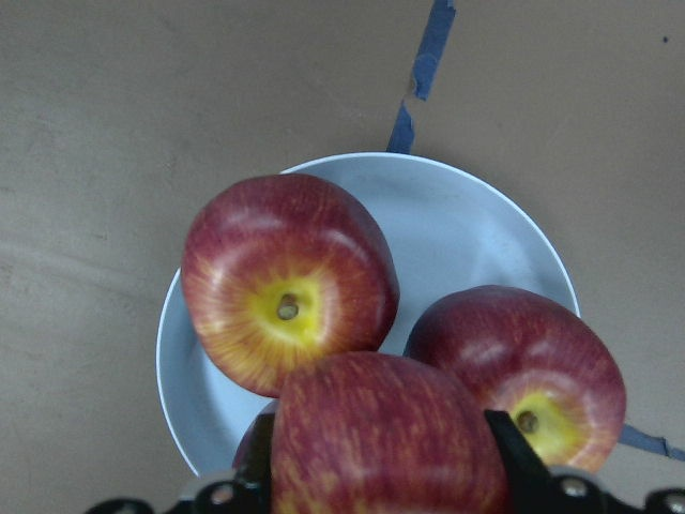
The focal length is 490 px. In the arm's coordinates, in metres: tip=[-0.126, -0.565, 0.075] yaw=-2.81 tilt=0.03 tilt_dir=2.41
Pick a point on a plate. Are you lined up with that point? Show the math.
Plate: at (457, 236)
Going straight down, the gripper lands at: (368, 362)
Gap right in the image ≈ 0.039 m
Gap up in the image ≈ 0.061 m
Image right, in the arm's axes = (cos(yaw), sin(yaw)) = (cos(-2.81), sin(-2.81)) = (-0.946, -0.326)
Image up, in the arm's axes = (-sin(yaw), cos(yaw)) = (0.326, -0.946)
Move = gap right × image right + gap up × image up = 0.039 × (-0.946, -0.326) + 0.061 × (0.326, -0.946) = (-0.017, -0.070) m
New position = tip + move = (-0.126, -0.565) + (-0.017, -0.070) = (-0.143, -0.635) m
Length of the move = √((-0.017)² + (-0.070)²) = 0.072 m
Lined up (within 0.02 m)? 0.072 ≥ 0.02, so no
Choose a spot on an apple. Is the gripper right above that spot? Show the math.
Apple: at (289, 278)
Going straight down, the gripper lands at: (368, 362)
Gap right in the image ≈ -0.028 m
Gap up in the image ≈ 0.053 m
Image right, in the arm's axes = (cos(yaw), sin(yaw)) = (cos(-2.81), sin(-2.81)) = (-0.946, -0.326)
Image up, in the arm's axes = (-sin(yaw), cos(yaw)) = (0.326, -0.946)
Move = gap right × image right + gap up × image up = -0.028 × (-0.946, -0.326) + 0.053 × (0.326, -0.946) = (0.044, -0.041) m
New position = tip + move = (-0.126, -0.565) + (0.044, -0.041) = (-0.082, -0.606) m
Length of the move = √(0.044² + (-0.041)²) = 0.060 m
Lined up (within 0.02 m)? 0.060 ≥ 0.02, so no
